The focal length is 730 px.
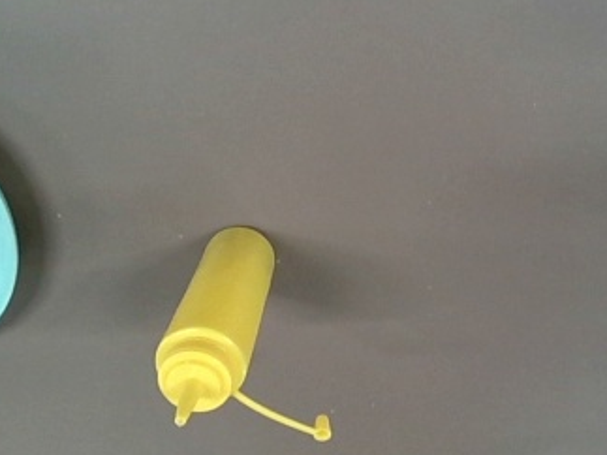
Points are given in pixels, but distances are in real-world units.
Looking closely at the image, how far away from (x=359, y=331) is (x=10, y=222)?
0.227 m

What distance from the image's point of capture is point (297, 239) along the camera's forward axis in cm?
45.9

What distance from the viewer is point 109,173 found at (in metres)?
0.449

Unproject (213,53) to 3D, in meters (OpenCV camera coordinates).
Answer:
(-0.048, -0.095, 0.409)

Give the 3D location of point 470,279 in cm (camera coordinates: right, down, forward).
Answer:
(10.8, 3.3, 46.0)

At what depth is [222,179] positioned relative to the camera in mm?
445

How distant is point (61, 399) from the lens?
1.721 ft

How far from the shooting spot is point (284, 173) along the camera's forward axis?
0.439m

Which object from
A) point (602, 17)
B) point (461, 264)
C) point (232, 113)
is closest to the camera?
point (602, 17)

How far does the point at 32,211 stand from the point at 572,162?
33.0 cm

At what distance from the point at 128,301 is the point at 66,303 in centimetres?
4.1

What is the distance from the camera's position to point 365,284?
0.468 metres

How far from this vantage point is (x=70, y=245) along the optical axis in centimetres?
47.3

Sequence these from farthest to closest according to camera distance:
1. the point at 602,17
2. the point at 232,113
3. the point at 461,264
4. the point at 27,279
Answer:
the point at 27,279 → the point at 461,264 → the point at 232,113 → the point at 602,17

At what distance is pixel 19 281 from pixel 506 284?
0.316 m

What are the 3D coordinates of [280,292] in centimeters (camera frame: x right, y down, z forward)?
(-1.4, 4.2, 47.5)

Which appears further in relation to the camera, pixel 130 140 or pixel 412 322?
pixel 412 322

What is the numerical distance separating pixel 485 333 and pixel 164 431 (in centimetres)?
24.1

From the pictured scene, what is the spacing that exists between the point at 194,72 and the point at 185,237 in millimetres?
107

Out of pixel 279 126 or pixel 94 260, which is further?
pixel 94 260

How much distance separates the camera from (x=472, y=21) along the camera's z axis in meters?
0.388

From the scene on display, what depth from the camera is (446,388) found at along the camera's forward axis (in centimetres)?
49.8

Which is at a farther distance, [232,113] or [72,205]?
[72,205]
